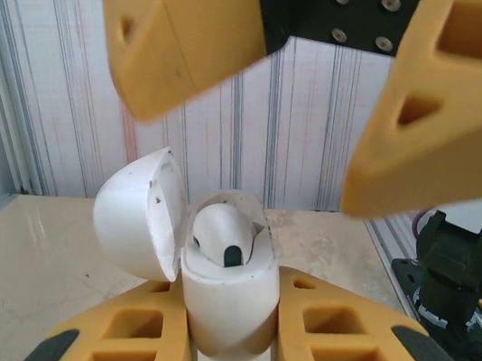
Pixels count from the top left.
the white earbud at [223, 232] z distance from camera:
7.1 centimeters.
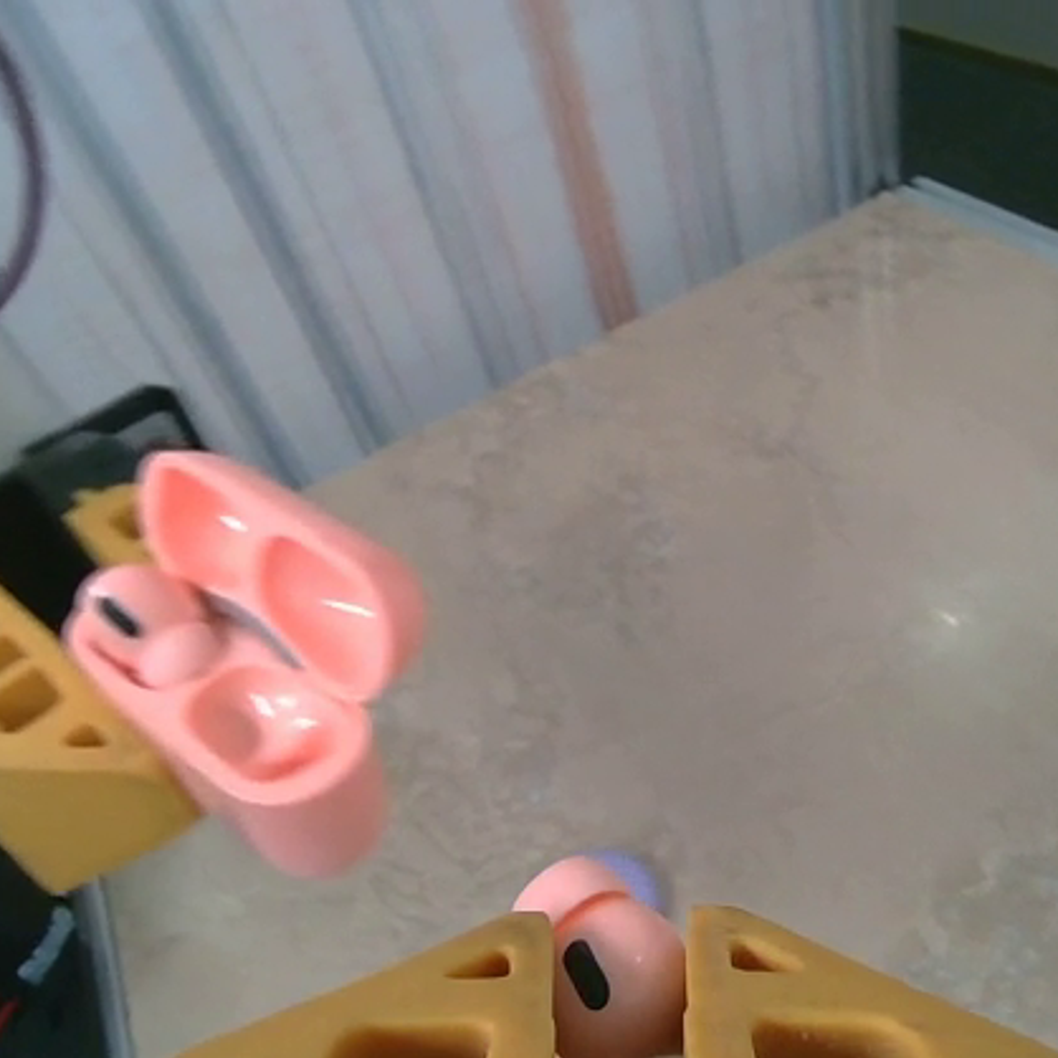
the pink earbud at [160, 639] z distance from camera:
14.6 centimeters.
